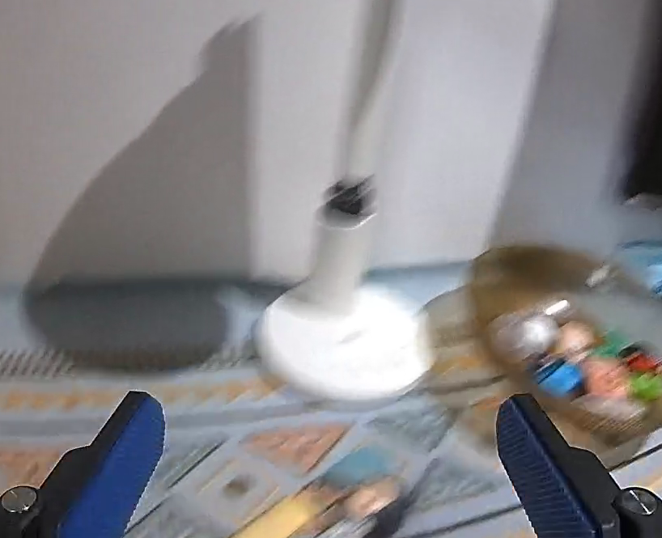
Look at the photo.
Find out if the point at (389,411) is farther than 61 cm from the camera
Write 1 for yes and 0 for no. 0
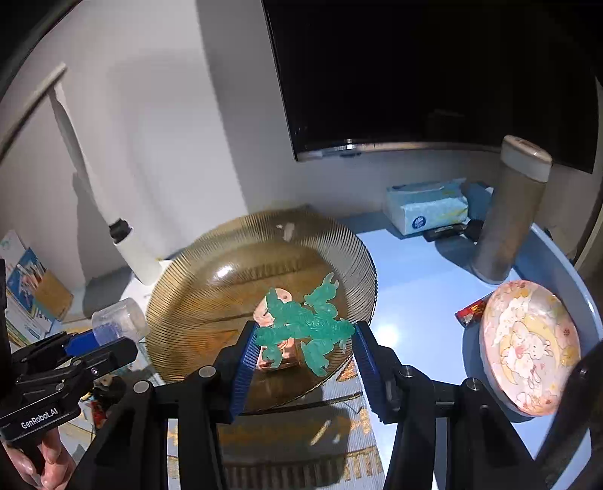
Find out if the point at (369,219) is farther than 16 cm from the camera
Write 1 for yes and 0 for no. 1
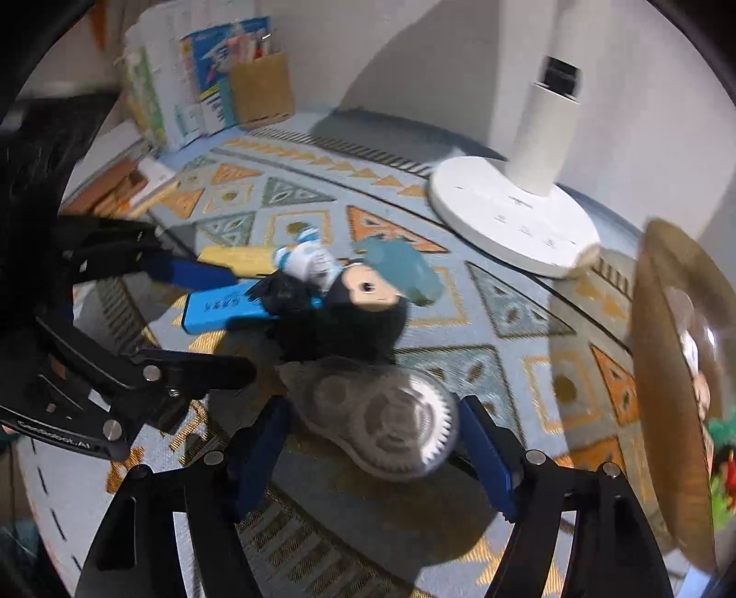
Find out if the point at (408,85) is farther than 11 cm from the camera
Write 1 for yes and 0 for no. 1
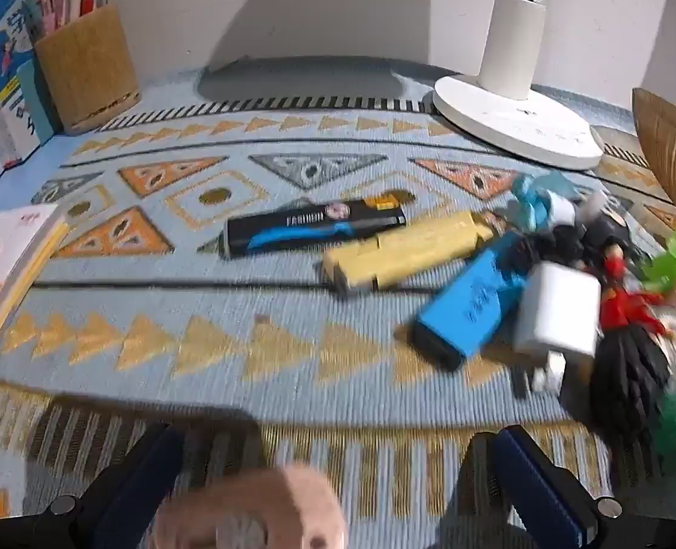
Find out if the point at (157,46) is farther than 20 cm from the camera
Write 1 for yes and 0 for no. 1
